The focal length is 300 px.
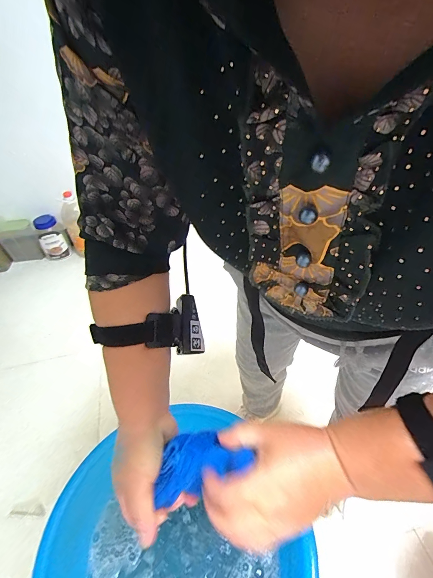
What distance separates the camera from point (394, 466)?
0.215 m

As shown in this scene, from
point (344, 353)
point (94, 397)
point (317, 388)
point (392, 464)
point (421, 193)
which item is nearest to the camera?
point (421, 193)

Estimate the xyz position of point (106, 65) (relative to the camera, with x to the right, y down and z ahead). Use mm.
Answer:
(-64, -130, 173)

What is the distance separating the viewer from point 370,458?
0.226 meters

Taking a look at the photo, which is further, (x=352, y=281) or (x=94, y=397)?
(x=94, y=397)

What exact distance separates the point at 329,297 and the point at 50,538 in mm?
515

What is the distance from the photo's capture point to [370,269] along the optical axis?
0.531ft

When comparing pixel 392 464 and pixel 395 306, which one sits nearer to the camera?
pixel 395 306

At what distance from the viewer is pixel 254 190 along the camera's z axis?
159 millimetres

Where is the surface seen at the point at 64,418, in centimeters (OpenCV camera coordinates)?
(-53.2, 45.2, 103.8)

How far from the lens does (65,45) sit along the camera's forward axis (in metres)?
0.176

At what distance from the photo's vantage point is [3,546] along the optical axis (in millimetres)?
779

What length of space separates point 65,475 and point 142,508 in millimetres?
824

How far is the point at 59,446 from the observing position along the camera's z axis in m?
0.959

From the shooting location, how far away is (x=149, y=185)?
239 mm

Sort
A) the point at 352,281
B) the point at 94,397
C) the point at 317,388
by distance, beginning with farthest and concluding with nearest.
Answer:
the point at 94,397 → the point at 317,388 → the point at 352,281

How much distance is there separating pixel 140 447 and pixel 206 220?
21.7 centimetres

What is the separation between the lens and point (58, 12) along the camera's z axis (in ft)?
0.568

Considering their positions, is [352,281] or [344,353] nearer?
[352,281]

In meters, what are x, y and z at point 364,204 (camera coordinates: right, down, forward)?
(0.073, -0.042, 0.146)

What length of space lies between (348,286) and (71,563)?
0.564 m

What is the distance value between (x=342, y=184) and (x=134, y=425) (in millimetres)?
270

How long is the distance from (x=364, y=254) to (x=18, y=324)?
1.604m
